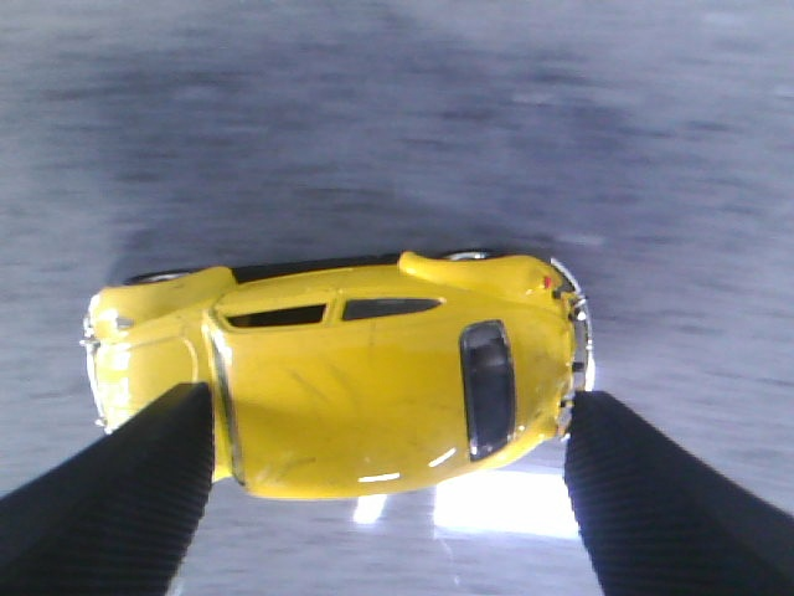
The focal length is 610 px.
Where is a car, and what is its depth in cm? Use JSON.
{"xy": [401, 371], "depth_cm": 11.2}
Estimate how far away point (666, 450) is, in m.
0.091
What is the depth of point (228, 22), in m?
0.133
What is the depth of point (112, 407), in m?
0.119
